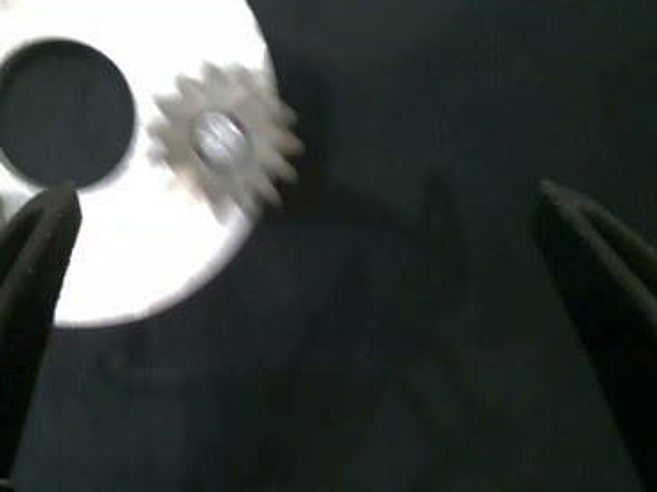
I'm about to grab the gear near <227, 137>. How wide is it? 3.9 cm.
